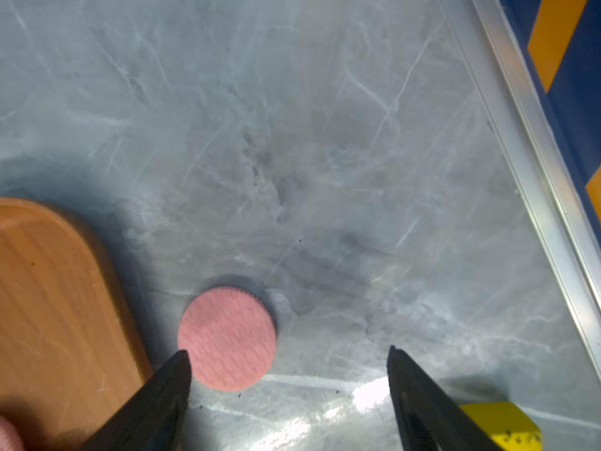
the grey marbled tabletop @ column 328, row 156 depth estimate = 11 cm.
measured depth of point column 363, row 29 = 10 cm.
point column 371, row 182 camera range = 11 cm.
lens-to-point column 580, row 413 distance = 12 cm.
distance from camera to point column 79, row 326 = 11 cm.
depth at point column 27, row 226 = 10 cm.
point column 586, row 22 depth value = 11 cm.
